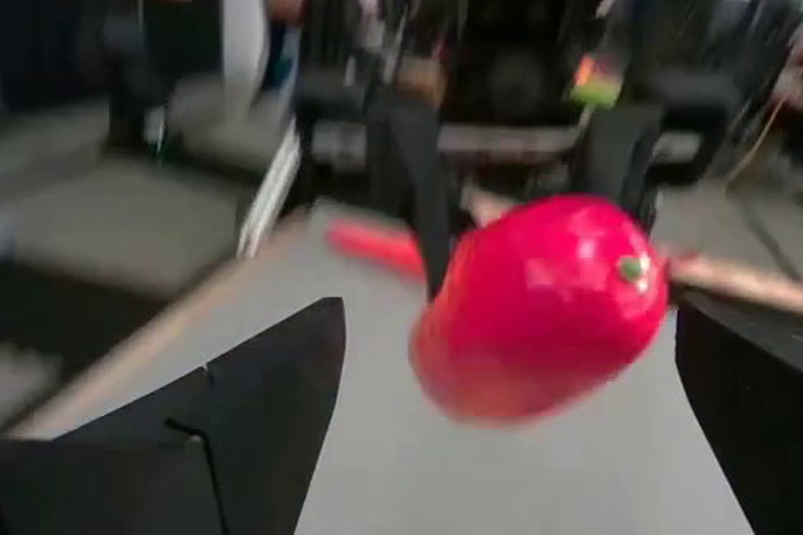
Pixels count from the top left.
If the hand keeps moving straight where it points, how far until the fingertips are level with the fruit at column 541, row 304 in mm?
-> 18 millimetres.
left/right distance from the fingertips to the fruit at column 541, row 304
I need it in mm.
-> Right by 6 millimetres.
